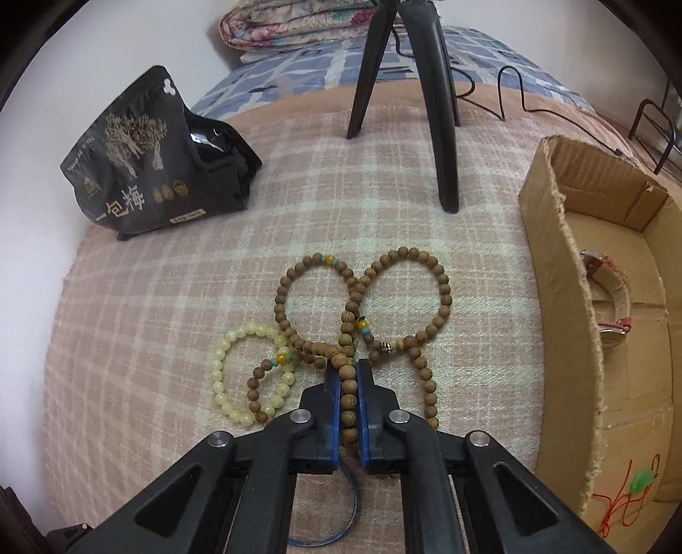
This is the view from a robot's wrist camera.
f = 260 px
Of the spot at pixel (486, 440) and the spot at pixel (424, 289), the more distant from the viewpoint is the spot at pixel (424, 289).
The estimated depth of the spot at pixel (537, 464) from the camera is 8.8 centimeters.
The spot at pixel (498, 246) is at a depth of 14.8 centimeters.
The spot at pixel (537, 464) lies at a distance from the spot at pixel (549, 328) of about 7.5 centimeters.
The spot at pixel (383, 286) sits 15.3 centimeters from the camera.
